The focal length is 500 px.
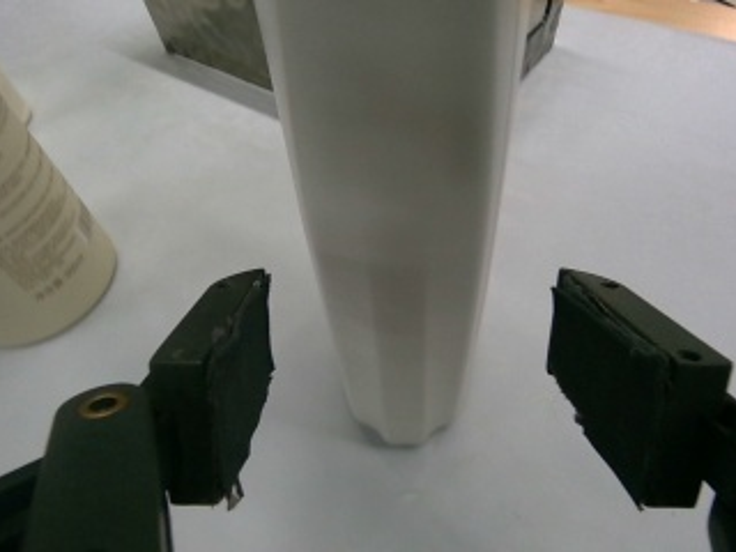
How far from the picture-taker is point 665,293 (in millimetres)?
227

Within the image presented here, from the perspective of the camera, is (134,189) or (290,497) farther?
(134,189)

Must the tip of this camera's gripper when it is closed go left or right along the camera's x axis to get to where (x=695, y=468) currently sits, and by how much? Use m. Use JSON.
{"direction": "right", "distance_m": 0.039}

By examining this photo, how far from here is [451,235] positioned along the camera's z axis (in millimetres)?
109

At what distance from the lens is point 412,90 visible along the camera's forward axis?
83 mm

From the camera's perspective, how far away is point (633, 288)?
230 millimetres

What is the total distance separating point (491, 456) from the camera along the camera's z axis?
0.626 ft

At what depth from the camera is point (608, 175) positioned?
0.272 meters

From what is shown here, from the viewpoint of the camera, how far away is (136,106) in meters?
0.345

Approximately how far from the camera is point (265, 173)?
0.963 ft

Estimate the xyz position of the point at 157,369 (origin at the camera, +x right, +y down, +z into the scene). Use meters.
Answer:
(-0.029, 0.013, 0.069)

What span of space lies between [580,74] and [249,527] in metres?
0.323

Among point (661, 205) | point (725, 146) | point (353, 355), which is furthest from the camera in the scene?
point (725, 146)

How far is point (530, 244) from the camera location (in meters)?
0.249

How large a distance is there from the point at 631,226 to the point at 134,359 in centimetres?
24.9

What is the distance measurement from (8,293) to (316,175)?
17.8 cm

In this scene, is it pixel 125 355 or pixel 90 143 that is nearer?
pixel 125 355

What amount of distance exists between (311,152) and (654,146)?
0.849 ft

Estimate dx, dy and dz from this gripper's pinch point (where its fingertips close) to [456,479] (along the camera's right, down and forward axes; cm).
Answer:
(2.5, 6.8, 7.4)

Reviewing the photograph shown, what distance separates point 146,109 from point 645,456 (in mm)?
362

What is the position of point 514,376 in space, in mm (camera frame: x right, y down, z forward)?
(61, 42, 210)

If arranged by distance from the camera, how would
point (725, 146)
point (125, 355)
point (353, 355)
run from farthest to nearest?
1. point (725, 146)
2. point (125, 355)
3. point (353, 355)

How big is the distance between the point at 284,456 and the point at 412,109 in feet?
0.507

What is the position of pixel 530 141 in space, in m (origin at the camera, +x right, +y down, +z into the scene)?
(0.095, -0.079, 0.293)

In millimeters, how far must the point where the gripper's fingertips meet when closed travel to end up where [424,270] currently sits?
11

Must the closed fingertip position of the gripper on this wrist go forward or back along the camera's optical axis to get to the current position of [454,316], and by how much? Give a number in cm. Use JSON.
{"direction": "forward", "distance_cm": 2.1}
